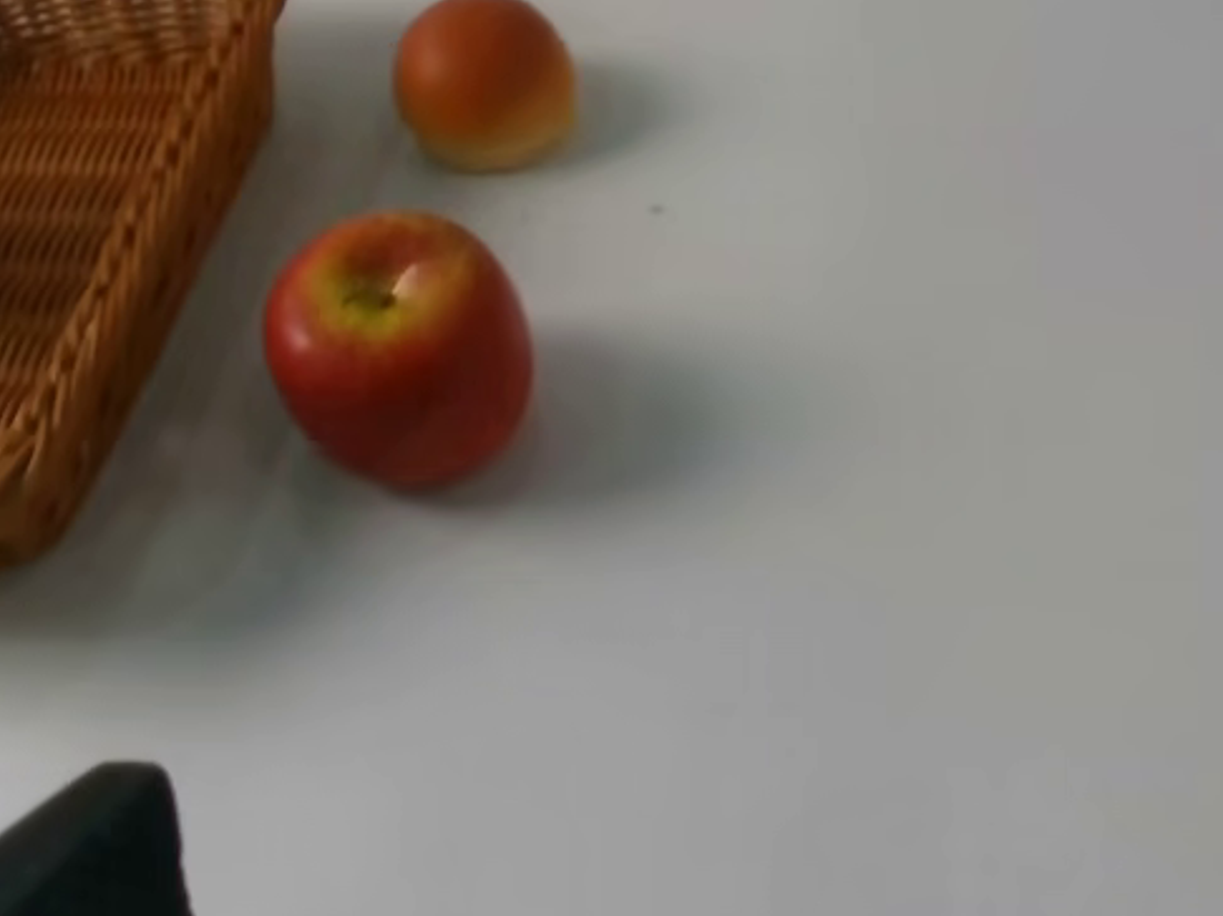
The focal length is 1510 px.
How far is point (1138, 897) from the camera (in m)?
0.380
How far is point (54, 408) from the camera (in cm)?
43.8
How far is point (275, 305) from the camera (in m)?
0.450
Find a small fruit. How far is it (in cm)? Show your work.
Location: (484, 81)
Edges: (393, 81), (575, 81)
Apparent size = 575 - 393 = 182 px
Real size ~ 6.6 cm
Depth = focal length * real size / apparent size = 1510 * 6.6 / 182 = 54.8 cm
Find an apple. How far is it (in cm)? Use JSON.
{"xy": [401, 346], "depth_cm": 43.6}
